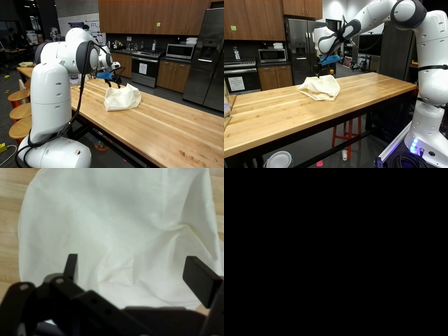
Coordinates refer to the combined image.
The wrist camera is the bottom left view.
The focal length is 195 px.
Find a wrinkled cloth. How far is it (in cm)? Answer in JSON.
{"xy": [117, 211], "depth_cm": 26.7}
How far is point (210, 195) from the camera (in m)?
0.186
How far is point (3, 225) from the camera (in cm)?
35.7
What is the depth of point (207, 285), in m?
0.129
